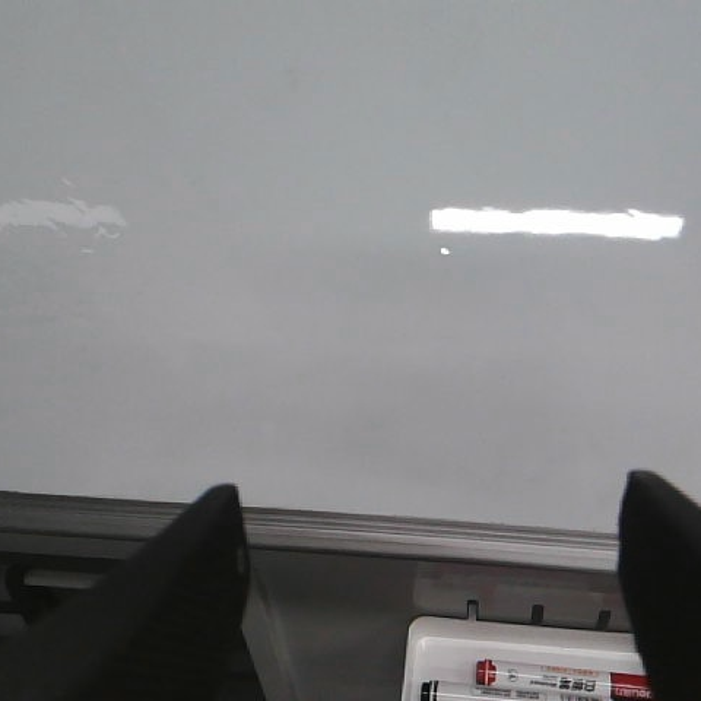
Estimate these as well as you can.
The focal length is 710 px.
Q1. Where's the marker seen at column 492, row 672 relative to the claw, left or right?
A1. Going by the photo, right.

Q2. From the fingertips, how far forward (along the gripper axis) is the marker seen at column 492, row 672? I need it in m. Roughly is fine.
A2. 0.23 m more.

